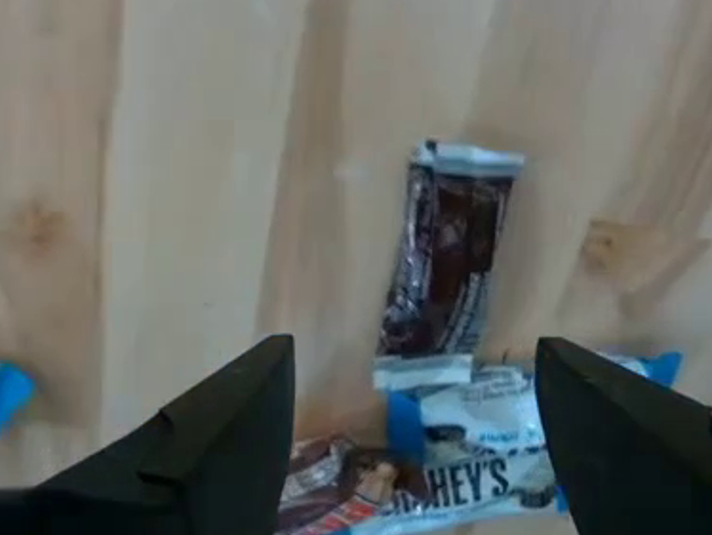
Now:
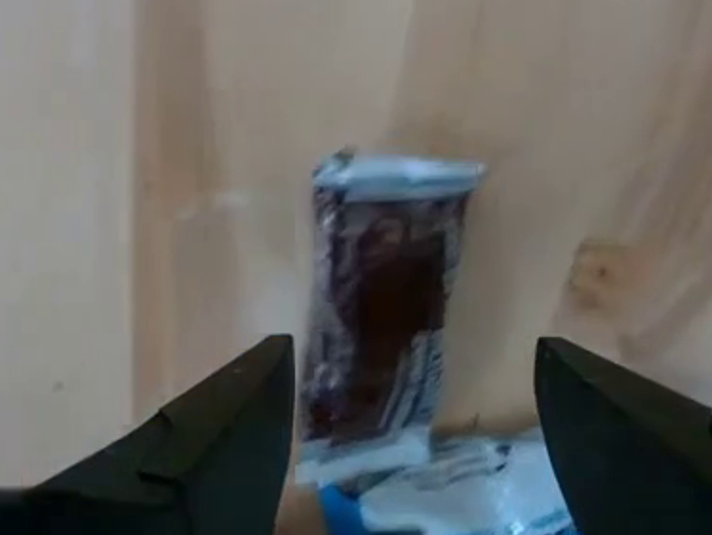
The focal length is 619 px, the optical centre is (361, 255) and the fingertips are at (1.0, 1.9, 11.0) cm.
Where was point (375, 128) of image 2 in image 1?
[454, 124]
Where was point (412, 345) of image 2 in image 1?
[468, 280]
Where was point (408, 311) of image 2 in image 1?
[467, 256]
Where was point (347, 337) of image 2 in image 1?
[421, 273]
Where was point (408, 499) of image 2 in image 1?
[455, 405]
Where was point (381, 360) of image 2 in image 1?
[445, 292]
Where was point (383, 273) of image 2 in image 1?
[451, 228]
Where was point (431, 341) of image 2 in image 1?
[482, 279]
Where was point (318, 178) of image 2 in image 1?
[413, 157]
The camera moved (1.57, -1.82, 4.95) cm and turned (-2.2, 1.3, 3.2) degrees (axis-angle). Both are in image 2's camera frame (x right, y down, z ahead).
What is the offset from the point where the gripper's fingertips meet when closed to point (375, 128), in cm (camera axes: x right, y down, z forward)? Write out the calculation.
Same point in image 1: (454, 124)
Lens distortion: small
With the camera's turn undone = (454, 124) rotated by (2.2, -1.3, -3.2) degrees = (432, 95)
Disparity in x = 432 − 375 = 57 px
Pixels from centre = 432 − 361 = 71 px
Depth = (focal length × move right − pixels from centre × move ahead) ÷ disparity = (619 × 1.57 − 71 × 4.95) ÷ 57 = (971.83 − 351.45) ÷ 57 = 620.38 ÷ 57 = 10.9 cm
Right of the camera = (x − centre x) × depth ÷ focal length = (375 − 361) × 10.9 ÷ 619 = 0.2 cm
Down from the camera = (y − centre y) × depth ÷ focal length = (128 − 255) × 10.9 ÷ 619 = -2.2 cm
Offset = (right, down, depth) − fingertips = (0.2, -2.2, 10.9) − (1.0, 1.9, 11.0) = (-0.8, -4.1, -0.1) cm
If I closed now, would that point be between the fingertips? no
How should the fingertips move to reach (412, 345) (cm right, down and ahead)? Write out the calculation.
Same point in image 1: (468, 280)
Lens distortion: small
With the camera's turn undone = (468, 280) rotated by (2.2, -1.3, -3.2) degrees = (454, 251)
Disparity in y = 251 − 345 = -94 px
Pixels from centre = 251 − 255 = -4 px
Depth = (focal length × move down − pixels from centre × move ahead) ÷ disparity = (619 × (-1.82) − (-4) × 4.95) ÷ (-94) = (-1126.58 − (-19.8)) ÷ (-94) = -1106.78 ÷ (-94) = 11.8 cm
Right of the camera = (x − centre x) × depth ÷ focal length = (412 − 361) × 11.8 ÷ 619 = 1.0 cm
Down from the camera = (y − centre y) × depth ÷ focal length = (345 − 255) × 11.8 ÷ 619 = 1.7 cm
Offset = (right, down, depth) − fingertips = (1.0, 1.7, 11.8) − (1.0, 1.9, 11.0) = (0.0, -0.2, 0.8) cm
If I closed now, would that point be between the fingertips? maybe
